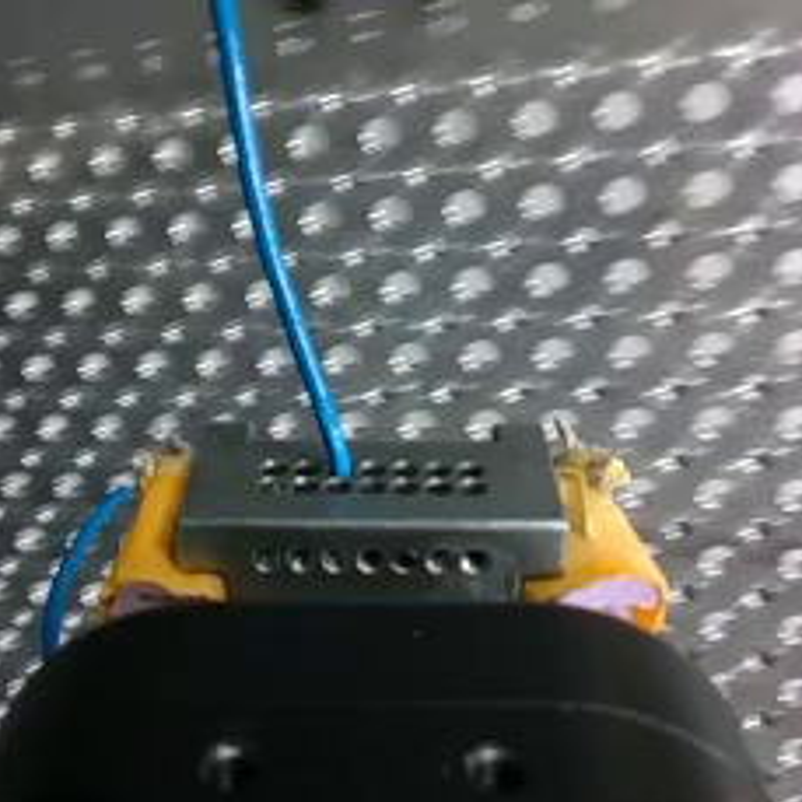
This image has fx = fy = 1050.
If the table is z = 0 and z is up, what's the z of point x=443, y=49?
0.000 metres
